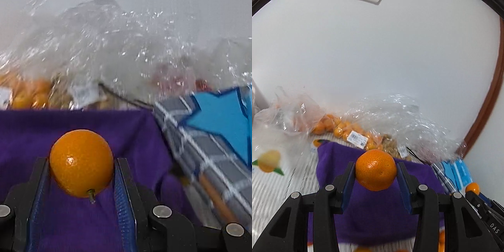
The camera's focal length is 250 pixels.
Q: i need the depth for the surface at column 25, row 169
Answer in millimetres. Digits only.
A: 285
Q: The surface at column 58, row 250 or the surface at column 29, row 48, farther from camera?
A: surface at column 29, row 48
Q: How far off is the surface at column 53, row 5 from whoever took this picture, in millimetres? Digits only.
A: 405
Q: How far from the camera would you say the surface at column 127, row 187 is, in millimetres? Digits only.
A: 96
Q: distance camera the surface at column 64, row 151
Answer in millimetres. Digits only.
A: 109
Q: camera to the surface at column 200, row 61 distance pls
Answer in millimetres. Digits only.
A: 441
